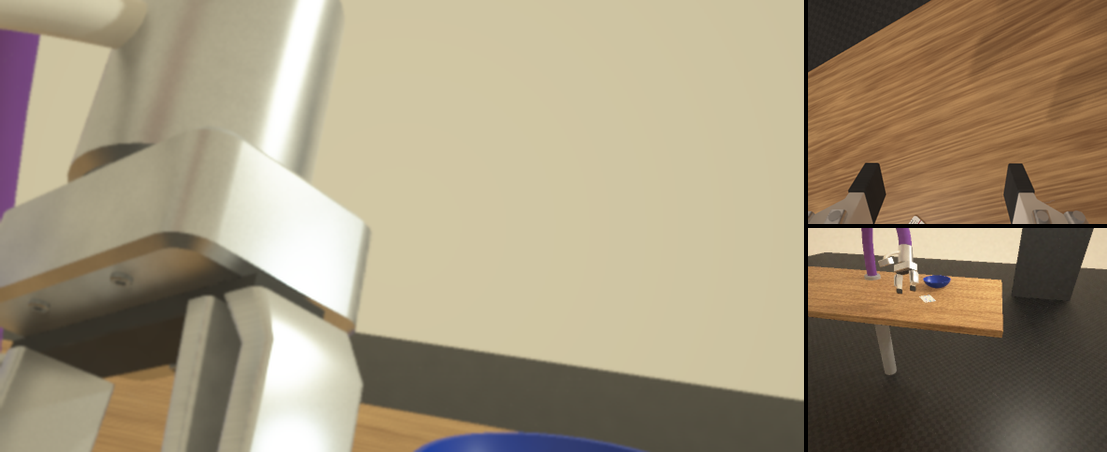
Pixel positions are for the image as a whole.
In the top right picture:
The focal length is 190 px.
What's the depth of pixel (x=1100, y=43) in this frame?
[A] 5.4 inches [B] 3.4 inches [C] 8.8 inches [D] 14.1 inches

[A] 5.4 inches

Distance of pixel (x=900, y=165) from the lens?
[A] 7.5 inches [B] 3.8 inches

[A] 7.5 inches

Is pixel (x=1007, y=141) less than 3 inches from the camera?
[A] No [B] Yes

[A] No

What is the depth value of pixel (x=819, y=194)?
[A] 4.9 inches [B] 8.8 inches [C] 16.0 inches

[B] 8.8 inches

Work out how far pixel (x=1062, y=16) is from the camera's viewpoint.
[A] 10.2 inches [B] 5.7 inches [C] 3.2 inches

[B] 5.7 inches

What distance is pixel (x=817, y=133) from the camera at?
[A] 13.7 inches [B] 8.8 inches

[B] 8.8 inches

